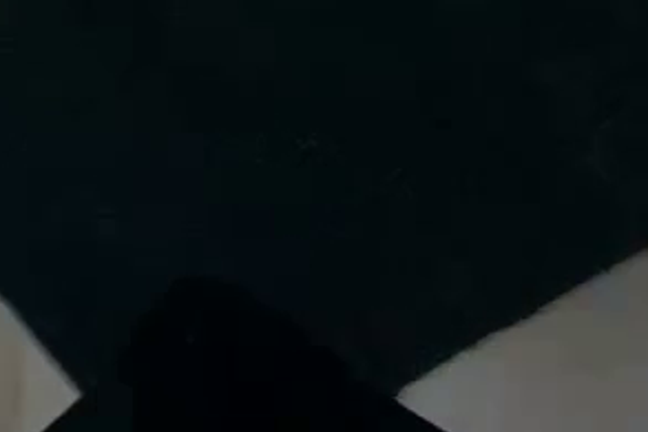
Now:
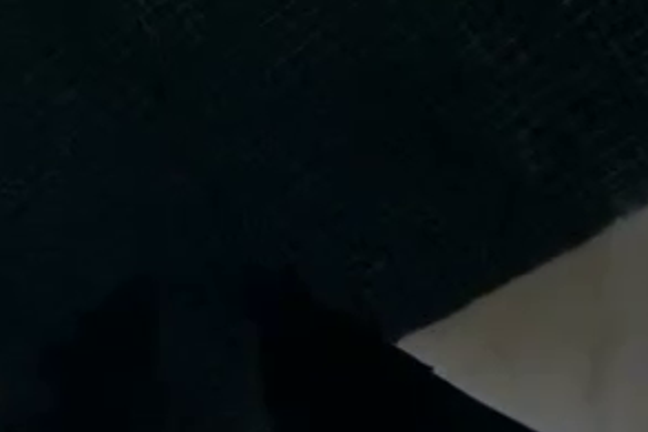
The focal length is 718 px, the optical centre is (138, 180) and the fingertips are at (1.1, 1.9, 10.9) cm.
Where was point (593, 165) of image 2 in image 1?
out of view
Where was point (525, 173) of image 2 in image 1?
[595, 181]
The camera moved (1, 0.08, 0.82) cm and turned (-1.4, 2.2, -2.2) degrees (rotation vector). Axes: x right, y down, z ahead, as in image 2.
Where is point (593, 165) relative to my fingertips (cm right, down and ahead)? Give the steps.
Same point in image 1: out of view, so can't triangulate
Depth: about 9.4 cm
Right of the camera = (x - centre x) * depth / focal length = (593 - 138) * 9.4 / 718 = 6.0 cm
Down from the camera = (y - centre y) * depth / focal length = (165 - 180) * 9.4 / 718 = -0.2 cm
Offset = (right, down, depth) - fingertips = (6.0, -0.2, 9.4) - (1.1, 1.9, 10.9) = (4.9, -2.1, -1.5) cm
Between the fingers? no
